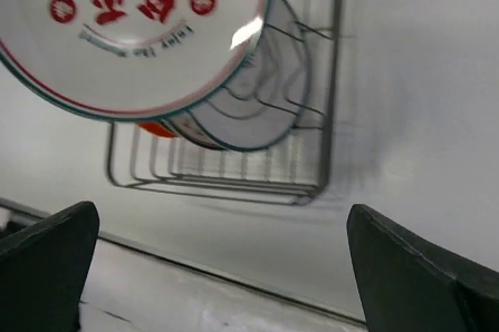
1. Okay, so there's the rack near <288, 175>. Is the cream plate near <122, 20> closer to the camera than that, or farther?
closer
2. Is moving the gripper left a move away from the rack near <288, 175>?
yep
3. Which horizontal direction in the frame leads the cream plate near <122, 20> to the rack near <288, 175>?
right
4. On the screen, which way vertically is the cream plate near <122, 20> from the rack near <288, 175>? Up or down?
up
